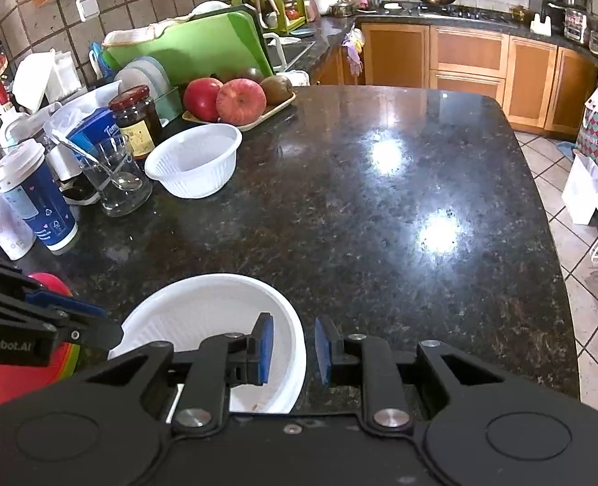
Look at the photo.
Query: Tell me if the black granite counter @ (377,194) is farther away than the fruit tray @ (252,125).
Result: No.
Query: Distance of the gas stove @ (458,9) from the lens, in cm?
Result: 202.5 centimetres.
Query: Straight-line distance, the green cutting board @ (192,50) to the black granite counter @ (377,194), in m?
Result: 0.552 metres.
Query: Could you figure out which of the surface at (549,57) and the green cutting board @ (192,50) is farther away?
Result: The surface at (549,57).
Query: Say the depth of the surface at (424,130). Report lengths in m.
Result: 0.475 metres.
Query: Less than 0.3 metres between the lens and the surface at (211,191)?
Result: No.
